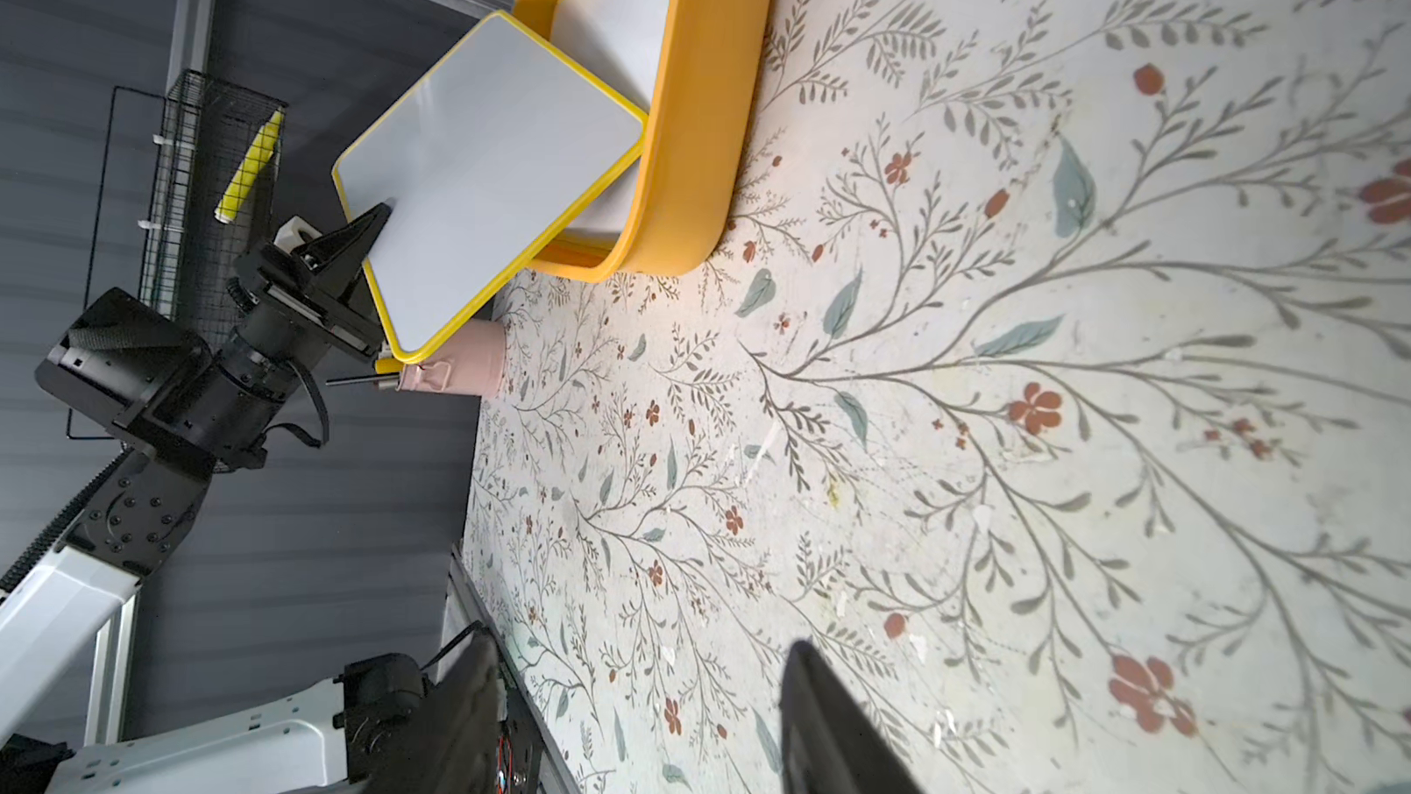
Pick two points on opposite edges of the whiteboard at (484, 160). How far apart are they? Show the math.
Physical size ≈ 20.2 cm
Edge pixels: (368, 272), (579, 69)
Size in the image = √((579 - 368)² + (272 - 69)²) = 293 px
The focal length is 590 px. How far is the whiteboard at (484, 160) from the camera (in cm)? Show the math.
Distance = focal length · physical size / size in the image = 590 · 20.2 / 293 = 40.7 cm
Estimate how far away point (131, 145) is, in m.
0.648
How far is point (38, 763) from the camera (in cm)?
43.1
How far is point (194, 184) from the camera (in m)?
0.677
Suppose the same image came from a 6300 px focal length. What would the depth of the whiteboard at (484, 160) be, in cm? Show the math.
Distance = focal length · physical size / size in the image = 6300 · 20.2 / 293 = 434.3 cm
